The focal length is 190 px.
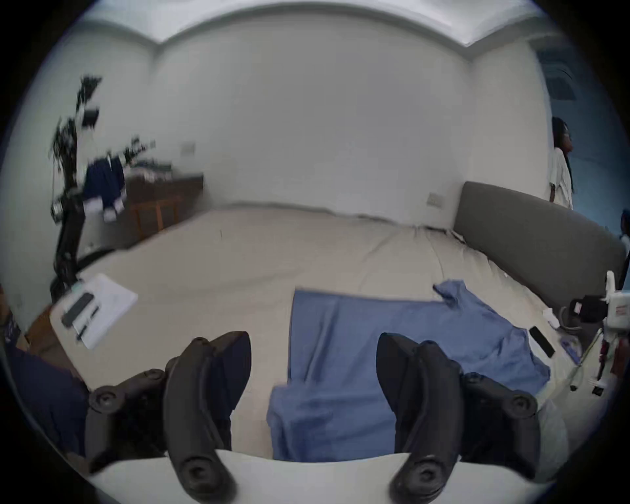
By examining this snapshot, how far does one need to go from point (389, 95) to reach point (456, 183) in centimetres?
92.2

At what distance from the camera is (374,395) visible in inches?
9.02

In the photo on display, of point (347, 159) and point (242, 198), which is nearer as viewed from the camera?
point (347, 159)

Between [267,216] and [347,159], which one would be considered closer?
[267,216]

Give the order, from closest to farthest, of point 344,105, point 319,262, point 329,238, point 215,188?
point 319,262 < point 329,238 < point 344,105 < point 215,188

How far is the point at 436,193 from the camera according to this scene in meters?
1.31

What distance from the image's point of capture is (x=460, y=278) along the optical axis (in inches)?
24.66

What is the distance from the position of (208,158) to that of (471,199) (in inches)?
86.54

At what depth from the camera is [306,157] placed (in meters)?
1.28

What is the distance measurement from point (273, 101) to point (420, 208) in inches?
57.30

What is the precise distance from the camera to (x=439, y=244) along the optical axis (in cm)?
101.4

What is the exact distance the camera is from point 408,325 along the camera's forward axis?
0.39 metres

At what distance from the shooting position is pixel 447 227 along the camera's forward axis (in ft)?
4.64

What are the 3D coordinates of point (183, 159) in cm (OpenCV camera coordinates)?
(-120.2, -84.8, 128.1)

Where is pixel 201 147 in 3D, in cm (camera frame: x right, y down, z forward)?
(-97.3, -90.1, 124.4)

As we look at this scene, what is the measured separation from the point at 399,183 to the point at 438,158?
0.43 metres

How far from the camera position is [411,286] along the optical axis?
547 millimetres

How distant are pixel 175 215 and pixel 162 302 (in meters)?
1.20

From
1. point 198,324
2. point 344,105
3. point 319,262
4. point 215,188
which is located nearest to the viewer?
point 198,324

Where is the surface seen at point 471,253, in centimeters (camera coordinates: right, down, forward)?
(102.0, 0.6, 94.5)

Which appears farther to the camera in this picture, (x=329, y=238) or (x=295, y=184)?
(x=295, y=184)

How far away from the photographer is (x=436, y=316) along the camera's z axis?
1.355 ft

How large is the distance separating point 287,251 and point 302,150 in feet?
3.12
